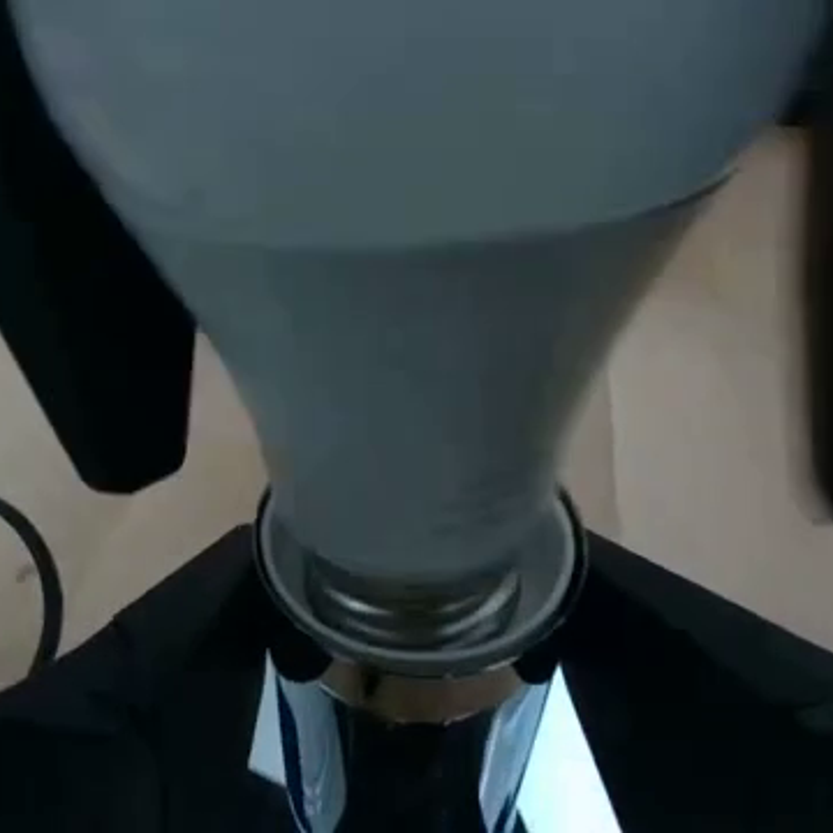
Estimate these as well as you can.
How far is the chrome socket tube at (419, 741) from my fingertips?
2.9 centimetres
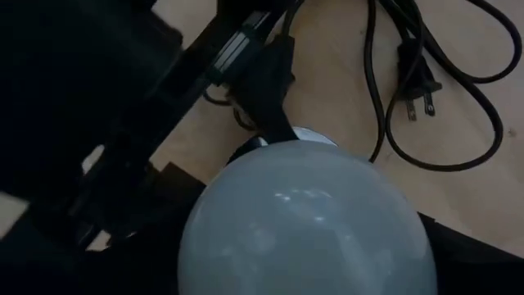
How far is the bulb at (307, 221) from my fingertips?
4.8 centimetres
